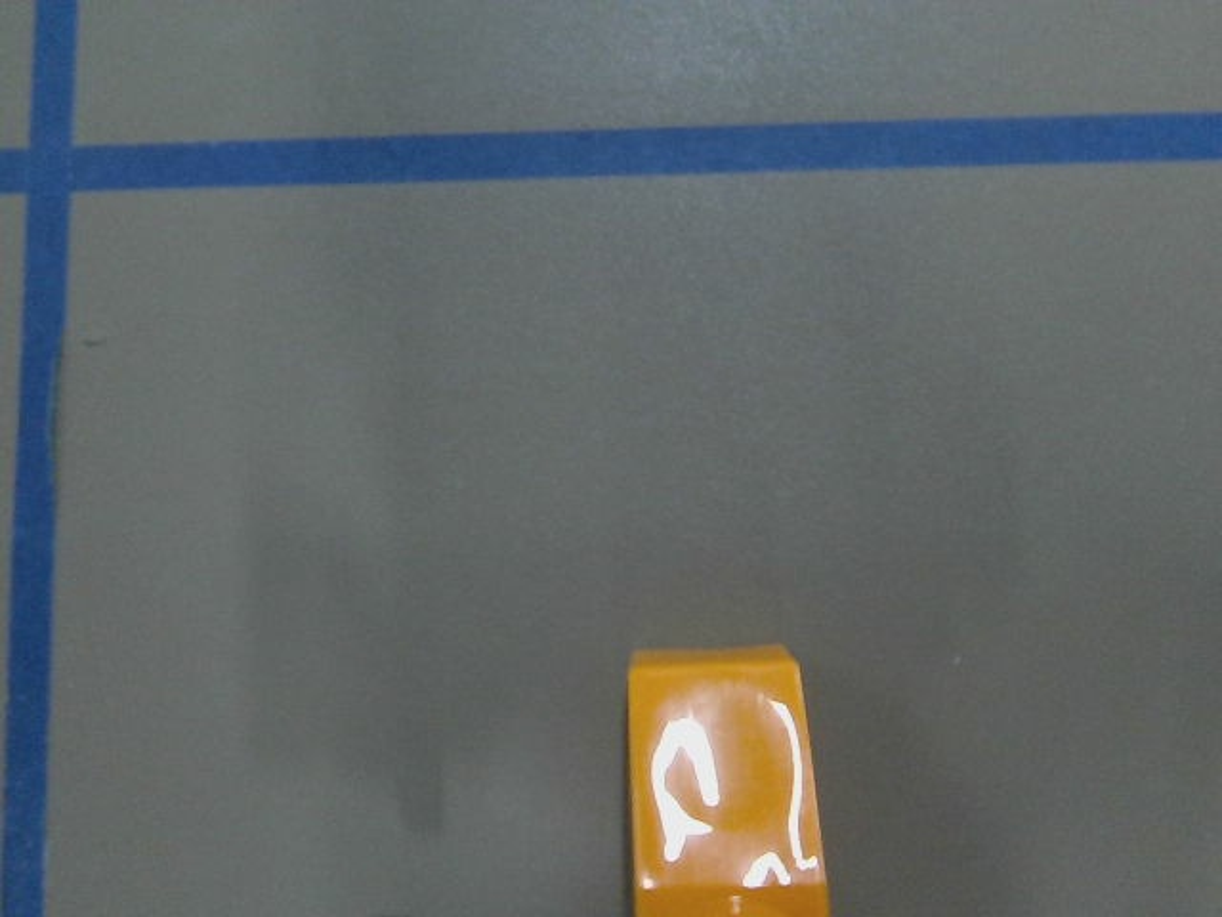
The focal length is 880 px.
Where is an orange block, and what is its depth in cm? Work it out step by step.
Pixel: (728, 841)
Endpoints: (630, 787), (812, 780)
Apparent size = sqrt((812 - 630)^2 + (787 - 780)^2) = 182 px
Actual size ≈ 3.1 cm
Distance = focal length * actual size / apparent size = 880 * 3.1 / 182 = 15.0 cm
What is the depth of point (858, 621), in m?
0.180
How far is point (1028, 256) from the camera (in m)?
0.181
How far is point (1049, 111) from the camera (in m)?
0.182
